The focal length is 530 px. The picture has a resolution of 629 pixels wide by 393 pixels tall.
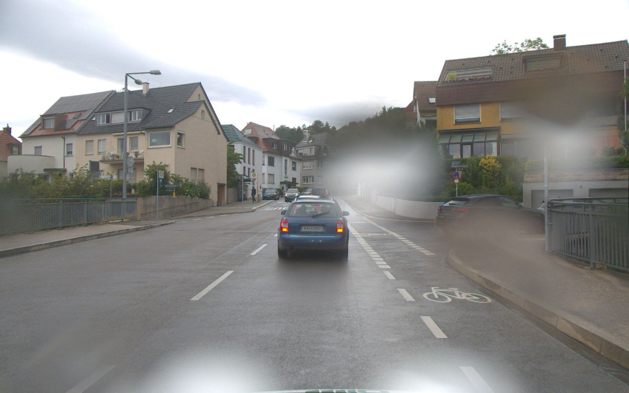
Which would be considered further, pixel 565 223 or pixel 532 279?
pixel 565 223

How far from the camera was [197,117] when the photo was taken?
5027cm

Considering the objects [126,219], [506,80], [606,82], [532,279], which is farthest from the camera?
[506,80]

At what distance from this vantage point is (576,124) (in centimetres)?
3712

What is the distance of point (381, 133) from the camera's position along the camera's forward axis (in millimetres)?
45762

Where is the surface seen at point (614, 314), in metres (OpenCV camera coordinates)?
(3.48, 1.37, 6.24)

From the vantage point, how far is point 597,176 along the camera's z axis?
102ft

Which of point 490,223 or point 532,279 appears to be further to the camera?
point 490,223

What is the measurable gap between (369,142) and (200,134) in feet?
57.4

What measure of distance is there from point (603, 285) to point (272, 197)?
64.2m

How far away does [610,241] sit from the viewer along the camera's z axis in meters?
9.66

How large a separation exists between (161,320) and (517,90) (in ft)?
121

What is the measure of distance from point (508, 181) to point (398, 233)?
15676 millimetres

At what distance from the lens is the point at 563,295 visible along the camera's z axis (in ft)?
24.7

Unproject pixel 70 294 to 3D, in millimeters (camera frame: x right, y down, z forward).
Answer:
(-4039, 1559, 8569)

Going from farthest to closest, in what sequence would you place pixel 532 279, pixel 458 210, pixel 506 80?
1. pixel 506 80
2. pixel 458 210
3. pixel 532 279

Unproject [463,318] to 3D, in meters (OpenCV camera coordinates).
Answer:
(1.85, 1.53, 6.81)

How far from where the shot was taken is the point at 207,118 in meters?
51.8

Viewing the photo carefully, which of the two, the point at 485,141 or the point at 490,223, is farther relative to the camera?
the point at 485,141

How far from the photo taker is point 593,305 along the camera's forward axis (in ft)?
22.4

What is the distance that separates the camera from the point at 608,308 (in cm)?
667

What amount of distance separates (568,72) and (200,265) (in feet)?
112

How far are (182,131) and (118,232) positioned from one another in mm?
28121
